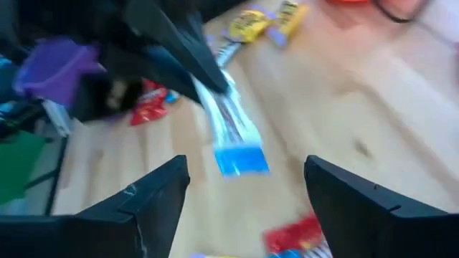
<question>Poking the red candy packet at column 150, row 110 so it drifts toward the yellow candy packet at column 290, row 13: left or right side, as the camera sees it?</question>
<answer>left</answer>
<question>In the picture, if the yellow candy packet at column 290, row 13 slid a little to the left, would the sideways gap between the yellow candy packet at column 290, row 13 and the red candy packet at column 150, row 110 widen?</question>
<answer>no</answer>
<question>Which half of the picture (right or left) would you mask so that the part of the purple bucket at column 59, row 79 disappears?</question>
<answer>left</answer>
